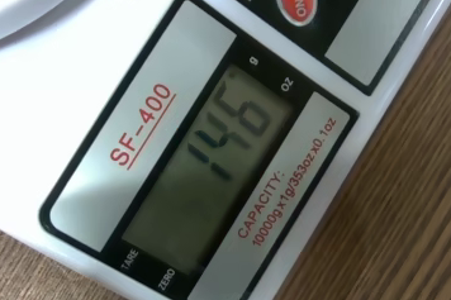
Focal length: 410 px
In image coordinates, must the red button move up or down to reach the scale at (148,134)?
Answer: Down.
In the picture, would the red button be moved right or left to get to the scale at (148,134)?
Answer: Left.
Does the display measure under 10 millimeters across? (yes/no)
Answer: No.
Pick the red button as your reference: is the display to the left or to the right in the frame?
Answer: Left.
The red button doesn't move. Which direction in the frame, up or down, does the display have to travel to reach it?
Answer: Up.
